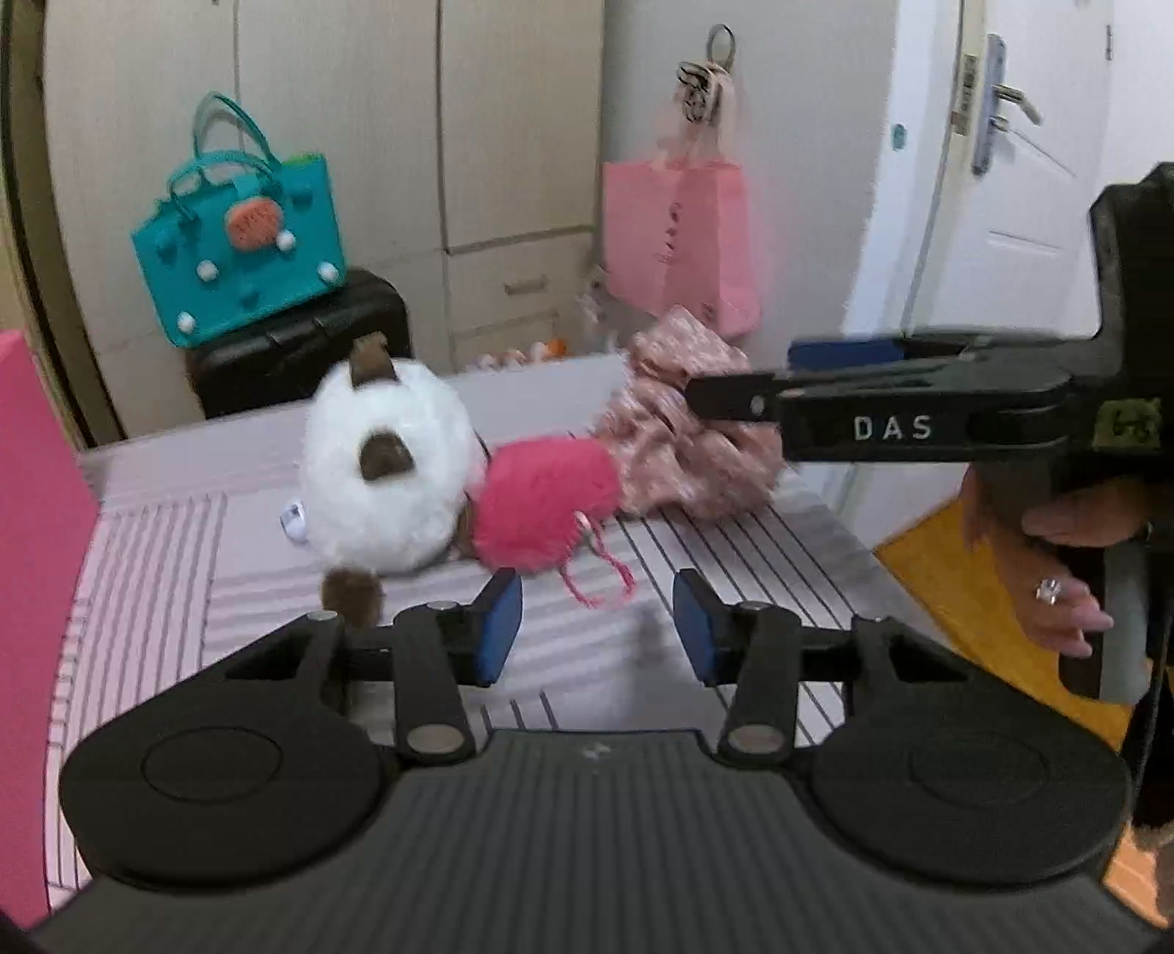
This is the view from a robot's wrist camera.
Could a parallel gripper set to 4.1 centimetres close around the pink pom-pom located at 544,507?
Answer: No.
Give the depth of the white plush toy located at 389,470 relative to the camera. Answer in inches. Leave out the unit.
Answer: 6.7
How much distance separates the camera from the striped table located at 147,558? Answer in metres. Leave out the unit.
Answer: 0.190
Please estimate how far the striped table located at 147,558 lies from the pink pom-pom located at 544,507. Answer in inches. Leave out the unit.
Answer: 7.6
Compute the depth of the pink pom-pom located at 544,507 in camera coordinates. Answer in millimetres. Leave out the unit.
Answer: 198
